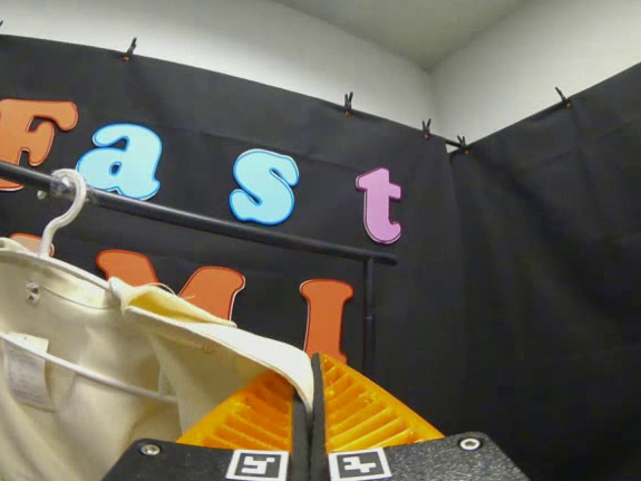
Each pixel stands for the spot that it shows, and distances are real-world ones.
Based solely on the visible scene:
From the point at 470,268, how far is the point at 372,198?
0.489 m

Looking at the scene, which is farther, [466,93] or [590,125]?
[466,93]

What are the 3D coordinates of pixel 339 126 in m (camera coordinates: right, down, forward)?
(0.071, -0.455, 1.203)

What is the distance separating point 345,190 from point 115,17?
1.596 meters

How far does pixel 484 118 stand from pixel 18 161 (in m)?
2.257

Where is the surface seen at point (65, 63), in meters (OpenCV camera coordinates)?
(-0.834, -0.616, 0.794)

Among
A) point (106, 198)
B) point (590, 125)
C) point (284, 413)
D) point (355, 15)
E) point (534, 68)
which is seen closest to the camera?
point (284, 413)

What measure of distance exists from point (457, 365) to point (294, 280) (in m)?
0.715

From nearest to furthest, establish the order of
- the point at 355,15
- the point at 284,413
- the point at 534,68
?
the point at 284,413
the point at 534,68
the point at 355,15

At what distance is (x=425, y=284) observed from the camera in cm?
119.3

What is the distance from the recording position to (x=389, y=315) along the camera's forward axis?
3.608ft

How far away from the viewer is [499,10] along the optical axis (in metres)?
1.704

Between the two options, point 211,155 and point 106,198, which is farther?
point 211,155

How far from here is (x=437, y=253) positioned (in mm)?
1250

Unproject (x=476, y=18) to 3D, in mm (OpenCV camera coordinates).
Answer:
(1123, -1671, 1829)

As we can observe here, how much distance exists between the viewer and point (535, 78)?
5.067 feet

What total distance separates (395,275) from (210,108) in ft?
2.778

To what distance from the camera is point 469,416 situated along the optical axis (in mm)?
1031

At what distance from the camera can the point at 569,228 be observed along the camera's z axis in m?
0.942

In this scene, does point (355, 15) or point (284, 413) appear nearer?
point (284, 413)

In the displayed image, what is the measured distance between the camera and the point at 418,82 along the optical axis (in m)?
2.355

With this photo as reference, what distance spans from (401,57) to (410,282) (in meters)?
2.116

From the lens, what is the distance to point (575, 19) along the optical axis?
1.250 m
